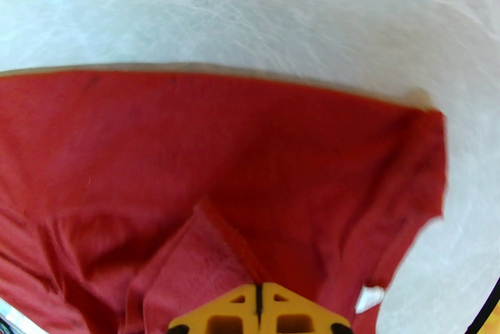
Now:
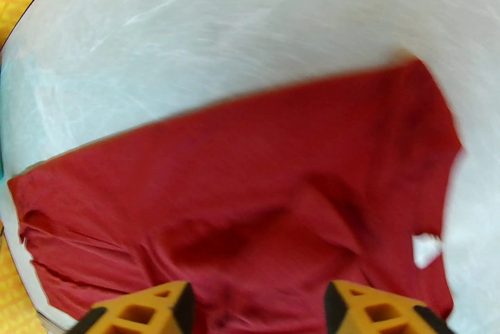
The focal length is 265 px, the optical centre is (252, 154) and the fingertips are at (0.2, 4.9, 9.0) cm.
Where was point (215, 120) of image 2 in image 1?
[174, 91]
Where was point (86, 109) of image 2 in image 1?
[18, 27]
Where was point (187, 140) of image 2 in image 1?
[126, 106]
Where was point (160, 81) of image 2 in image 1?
[118, 14]
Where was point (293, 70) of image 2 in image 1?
[299, 62]
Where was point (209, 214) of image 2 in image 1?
[133, 211]
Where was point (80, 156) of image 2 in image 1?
out of view
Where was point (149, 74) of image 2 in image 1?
[107, 0]
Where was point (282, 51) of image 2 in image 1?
[294, 33]
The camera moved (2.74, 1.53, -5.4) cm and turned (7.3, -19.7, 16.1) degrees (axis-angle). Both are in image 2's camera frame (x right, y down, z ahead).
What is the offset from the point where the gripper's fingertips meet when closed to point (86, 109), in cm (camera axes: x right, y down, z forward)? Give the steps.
Same point in image 1: (18, 27)
Lens distortion: too large to triangulate
Estimated depth ≈ 23.4 cm
Right of the camera ≈ -17.6 cm
Down from the camera ≈ -4.7 cm
Offset = (right, down, depth) − fingertips = (-17.6, -4.7, 23.4) − (0.2, 4.9, 9.0) = (-17.8, -9.6, 14.4) cm
Is that point where the fingertips would close? no
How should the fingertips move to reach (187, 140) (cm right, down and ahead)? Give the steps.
Same point in image 1: (126, 106)
Lens distortion: too large to triangulate
Estimated depth ≈ 20.0 cm
Right of the camera = (x − centre x) × depth / focal length = (187 − 252) × 20.0 / 265 = -4.9 cm
Down from the camera = (y − centre y) × depth / focal length = (140 − 154) × 20.0 / 265 = -1.1 cm
Offset = (right, down, depth) − fingertips = (-4.9, -1.1, 20.0) − (0.2, 4.9, 9.0) = (-5.1, -6.0, 11.0) cm
Is that point where the fingertips would close? no
